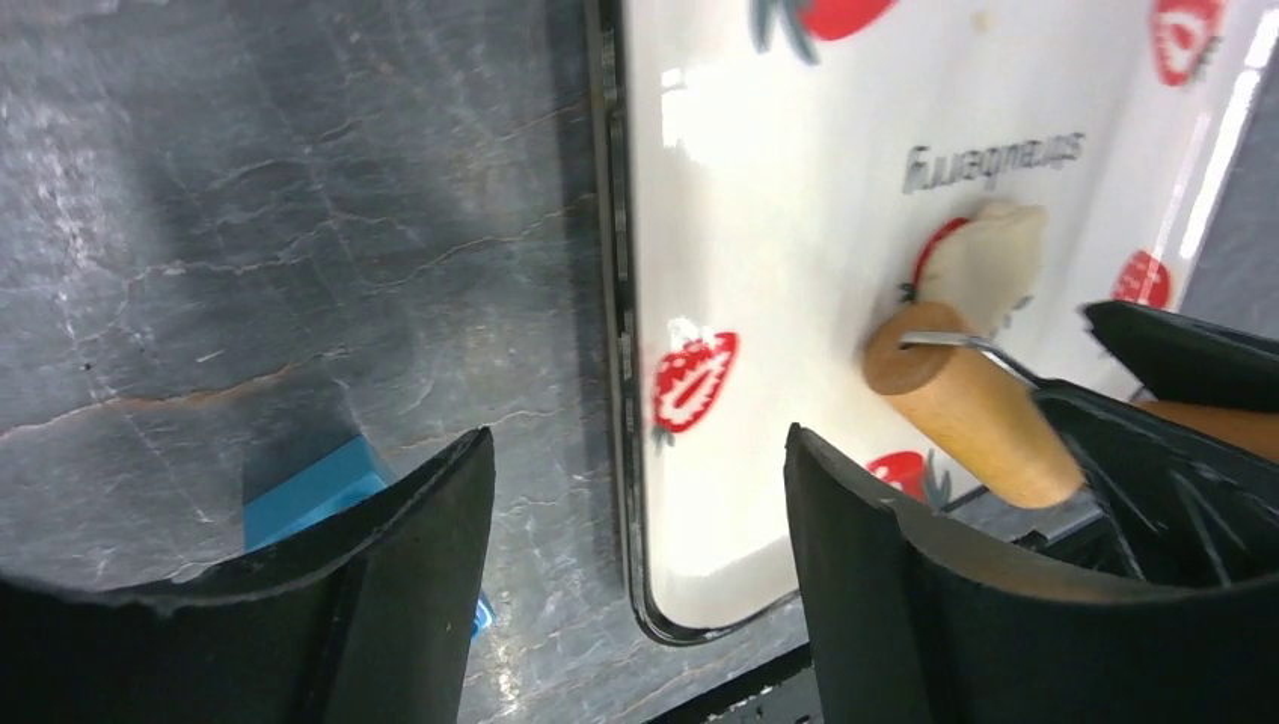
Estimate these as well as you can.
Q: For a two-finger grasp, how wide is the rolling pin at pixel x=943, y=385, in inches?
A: About 1.4 inches
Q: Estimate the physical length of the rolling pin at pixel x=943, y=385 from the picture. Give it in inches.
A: About 3.8 inches
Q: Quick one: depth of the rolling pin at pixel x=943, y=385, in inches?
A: About 8.8 inches
